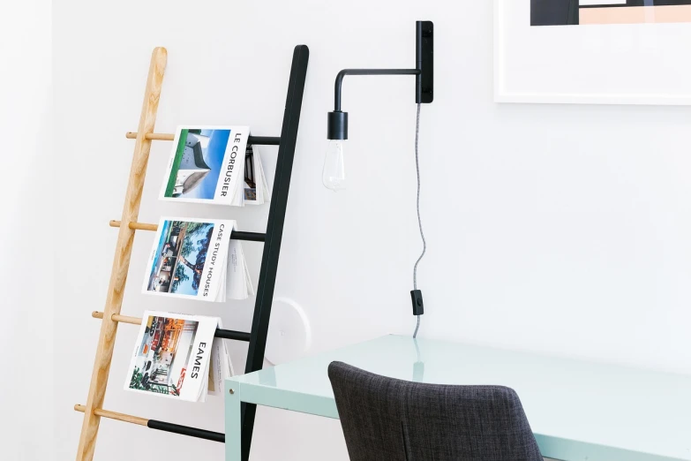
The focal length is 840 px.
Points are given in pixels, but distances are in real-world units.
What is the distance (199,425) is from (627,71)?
4.96 feet

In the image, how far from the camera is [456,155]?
2.01m

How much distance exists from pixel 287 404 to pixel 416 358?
1.17 ft

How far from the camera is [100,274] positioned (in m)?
2.56

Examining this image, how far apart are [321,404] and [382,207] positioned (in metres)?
0.67

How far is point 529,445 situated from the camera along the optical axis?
126 cm

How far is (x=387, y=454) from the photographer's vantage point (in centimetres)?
134

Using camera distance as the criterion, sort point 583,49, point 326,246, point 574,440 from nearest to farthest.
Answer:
point 574,440 → point 583,49 → point 326,246

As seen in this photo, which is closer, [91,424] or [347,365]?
[347,365]

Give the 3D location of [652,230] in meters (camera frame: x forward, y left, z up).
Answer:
(1.80, -0.66, 0.00)

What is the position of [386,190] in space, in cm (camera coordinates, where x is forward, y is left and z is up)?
(211, -10, 10)

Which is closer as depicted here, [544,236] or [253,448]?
[544,236]

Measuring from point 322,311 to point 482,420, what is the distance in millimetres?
1023

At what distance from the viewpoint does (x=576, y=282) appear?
1.88 m

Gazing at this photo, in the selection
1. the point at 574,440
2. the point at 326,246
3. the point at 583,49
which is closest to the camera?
the point at 574,440

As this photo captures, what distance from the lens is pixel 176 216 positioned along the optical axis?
239 centimetres

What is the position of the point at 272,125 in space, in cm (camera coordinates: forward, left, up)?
(226, 20, 28)

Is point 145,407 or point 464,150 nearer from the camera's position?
point 464,150

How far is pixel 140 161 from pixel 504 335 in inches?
43.9

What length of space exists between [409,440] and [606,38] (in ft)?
3.28

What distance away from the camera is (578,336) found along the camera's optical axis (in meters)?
1.89

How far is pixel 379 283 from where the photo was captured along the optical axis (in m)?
2.13

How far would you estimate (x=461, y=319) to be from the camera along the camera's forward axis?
2031 mm
